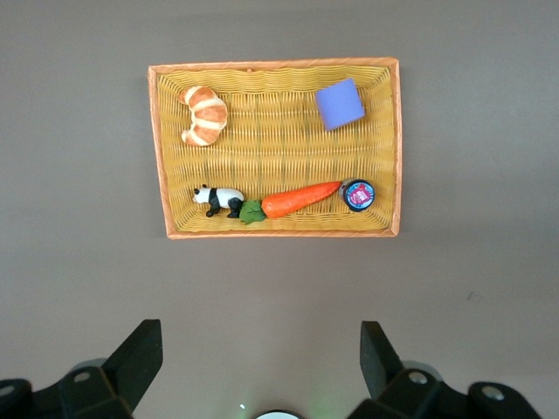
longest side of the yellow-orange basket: 40cm
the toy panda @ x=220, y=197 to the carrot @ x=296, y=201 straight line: 13cm
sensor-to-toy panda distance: 60cm
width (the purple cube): 7cm
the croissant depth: 56cm
